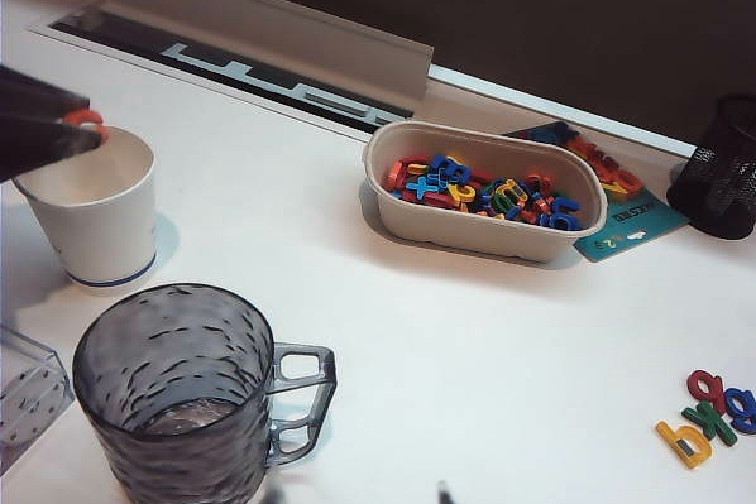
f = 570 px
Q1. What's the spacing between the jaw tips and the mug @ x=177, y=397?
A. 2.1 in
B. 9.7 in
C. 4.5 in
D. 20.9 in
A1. B

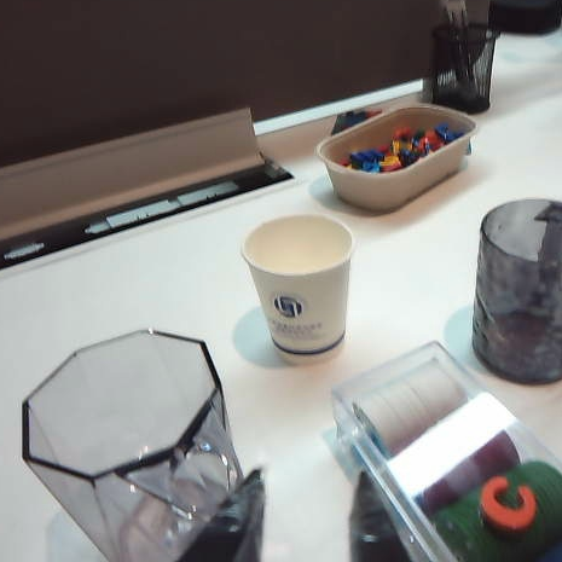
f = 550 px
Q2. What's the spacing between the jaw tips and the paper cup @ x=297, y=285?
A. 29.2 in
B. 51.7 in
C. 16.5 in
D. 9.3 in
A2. D

